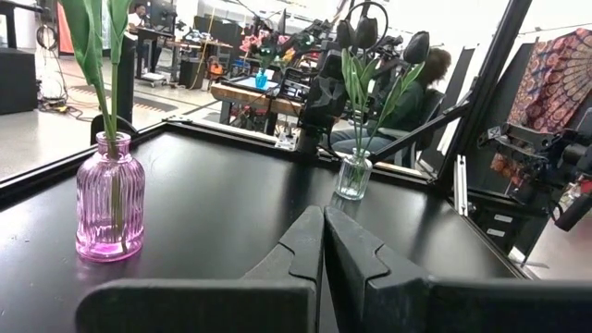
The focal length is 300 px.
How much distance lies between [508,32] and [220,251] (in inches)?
28.61

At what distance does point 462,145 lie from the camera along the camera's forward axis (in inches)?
28.52

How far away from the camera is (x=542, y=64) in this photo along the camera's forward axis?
2.640 metres

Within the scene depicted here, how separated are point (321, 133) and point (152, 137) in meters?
0.398

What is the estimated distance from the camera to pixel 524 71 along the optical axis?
294.6 cm

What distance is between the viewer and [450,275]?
1.397 ft

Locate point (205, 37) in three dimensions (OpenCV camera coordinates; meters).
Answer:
(-1.649, -2.355, 5.342)

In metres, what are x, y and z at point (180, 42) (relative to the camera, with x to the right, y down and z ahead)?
(-2.130, -2.308, 5.419)

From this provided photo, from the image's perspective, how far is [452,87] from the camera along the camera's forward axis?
12.164 ft

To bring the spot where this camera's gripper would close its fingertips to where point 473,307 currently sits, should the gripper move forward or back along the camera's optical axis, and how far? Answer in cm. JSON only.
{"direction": "back", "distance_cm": 7.4}

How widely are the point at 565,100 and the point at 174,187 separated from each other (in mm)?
2998

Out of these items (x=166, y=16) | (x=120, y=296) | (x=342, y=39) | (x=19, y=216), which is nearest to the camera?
(x=120, y=296)

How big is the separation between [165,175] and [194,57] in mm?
5807

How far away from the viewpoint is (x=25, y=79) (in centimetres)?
286.3

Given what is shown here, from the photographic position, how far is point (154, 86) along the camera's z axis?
5.319m

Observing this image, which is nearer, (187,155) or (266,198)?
(266,198)

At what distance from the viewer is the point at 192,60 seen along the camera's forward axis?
18.470 feet

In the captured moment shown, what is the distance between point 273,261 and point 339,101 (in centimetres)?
52.8

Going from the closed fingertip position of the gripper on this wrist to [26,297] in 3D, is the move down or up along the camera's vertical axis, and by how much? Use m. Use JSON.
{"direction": "down", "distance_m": 0.091}

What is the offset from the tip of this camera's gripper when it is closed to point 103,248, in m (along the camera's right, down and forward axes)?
(-0.207, 0.061, 0.191)

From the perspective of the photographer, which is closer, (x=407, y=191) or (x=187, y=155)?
(x=187, y=155)

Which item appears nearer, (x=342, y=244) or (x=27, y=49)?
(x=342, y=244)

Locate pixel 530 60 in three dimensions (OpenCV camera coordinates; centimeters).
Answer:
(226.5, -105.5, 288.5)

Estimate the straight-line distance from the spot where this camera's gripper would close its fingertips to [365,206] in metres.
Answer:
0.492

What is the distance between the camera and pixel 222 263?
34.9 cm

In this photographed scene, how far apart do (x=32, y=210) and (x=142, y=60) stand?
19.727 ft

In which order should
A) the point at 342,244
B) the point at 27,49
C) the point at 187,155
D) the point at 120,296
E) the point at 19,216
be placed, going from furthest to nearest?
the point at 27,49 → the point at 187,155 → the point at 19,216 → the point at 342,244 → the point at 120,296
